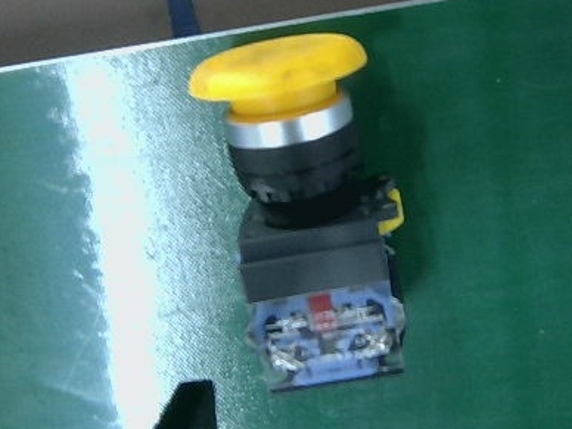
Q1. Tell me the sideways distance I'd have to cover to line up with the rounded yellow cap at x=280, y=77.
A1. 3.1 centimeters left

Q2. In its own camera frame, must the tool tip rise or drop to point straight at the rounded yellow cap at x=280, y=77?
A2. up

